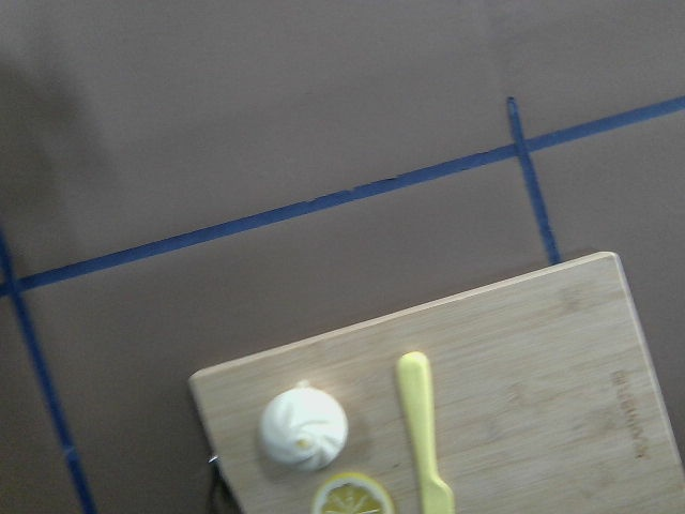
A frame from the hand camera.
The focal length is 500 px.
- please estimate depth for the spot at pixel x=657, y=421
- 36.3 cm
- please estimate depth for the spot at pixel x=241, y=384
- 36.3 cm
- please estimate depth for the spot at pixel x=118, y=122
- 37.1 cm
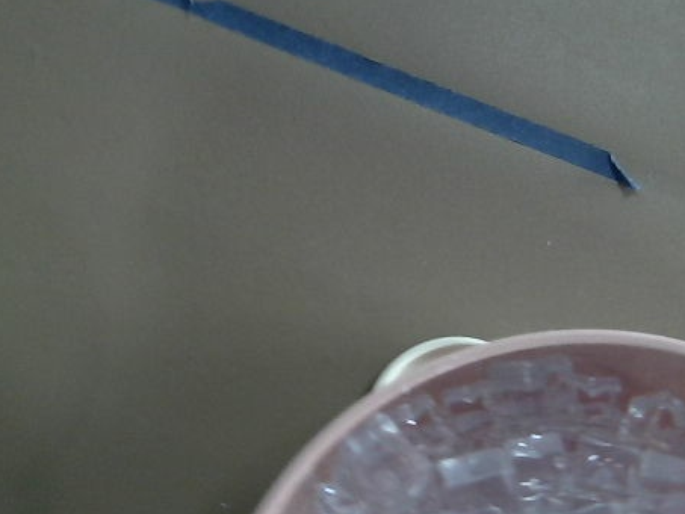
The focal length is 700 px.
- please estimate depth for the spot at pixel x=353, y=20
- 28.3 cm
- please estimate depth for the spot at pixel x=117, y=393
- 27.9 cm
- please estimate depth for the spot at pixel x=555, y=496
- 21.8 cm
